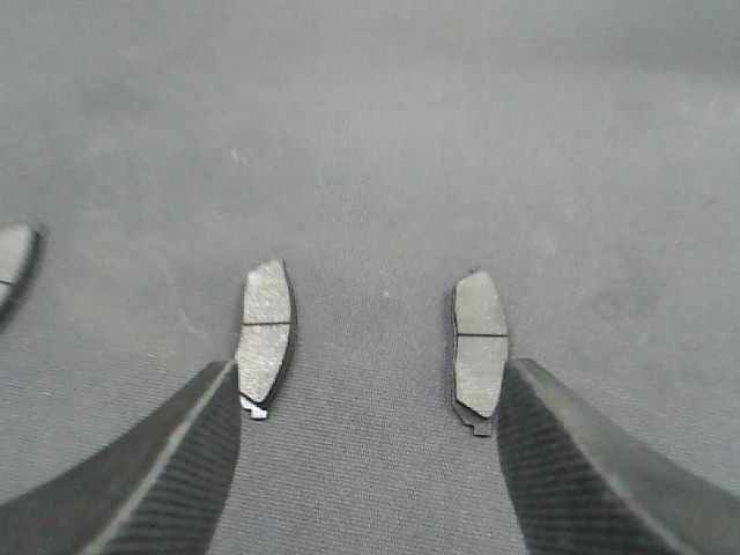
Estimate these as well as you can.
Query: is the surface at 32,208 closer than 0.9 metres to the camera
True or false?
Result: true
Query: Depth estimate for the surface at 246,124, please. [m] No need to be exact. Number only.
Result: 0.49
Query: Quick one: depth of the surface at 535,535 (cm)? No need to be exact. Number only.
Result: 10
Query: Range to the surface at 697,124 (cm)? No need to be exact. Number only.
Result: 47
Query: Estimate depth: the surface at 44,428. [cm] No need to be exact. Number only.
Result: 37
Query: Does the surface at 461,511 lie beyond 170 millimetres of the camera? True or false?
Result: true
